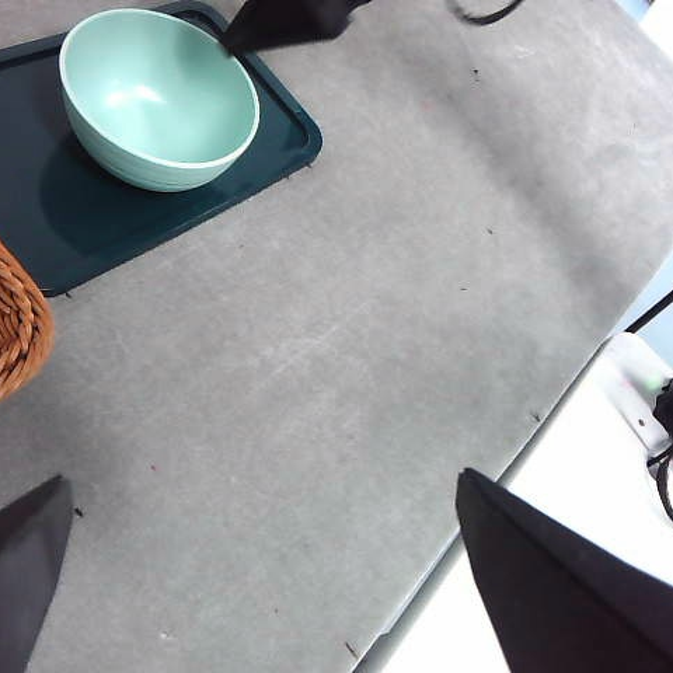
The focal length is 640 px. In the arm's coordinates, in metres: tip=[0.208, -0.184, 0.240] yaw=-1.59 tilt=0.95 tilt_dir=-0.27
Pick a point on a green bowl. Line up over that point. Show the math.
Green bowl: pixel (161, 104)
Spot straight below the gripper: (122, 632)
Offset right in the image ≈ -0.013 m, after correcting for the viewing angle (in raw pixels, the point is right of the landing spot)
Offset up in the image ≈ 0.331 m
Image right, in the arm's axes = (cos(yaw), sin(yaw)) = (cos(-1.59), sin(-1.59)) = (-0.019, -1.000)
Image up, in the arm's axes = (-sin(yaw), cos(yaw)) = (1.000, -0.019)
Move = offset right × image right + offset up × image up = -0.013 × (-0.019, -1.000) + 0.331 × (1.000, -0.019) = (0.331, 0.007) m
Target = tip + move = (0.208, -0.184) + (0.331, 0.007) = (0.539, -0.177) m
Length of the move = √(0.331² + 0.007²) = 0.331 m
Lined up already (within 0.02 m)? 0.331 ≥ 0.02, so no
